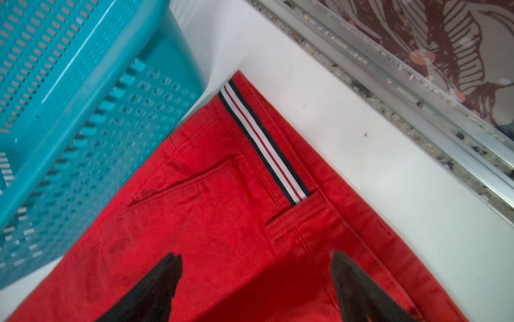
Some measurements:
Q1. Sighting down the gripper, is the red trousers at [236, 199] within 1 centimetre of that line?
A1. No

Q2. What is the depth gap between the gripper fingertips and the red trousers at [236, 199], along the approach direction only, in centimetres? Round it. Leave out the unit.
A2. 7

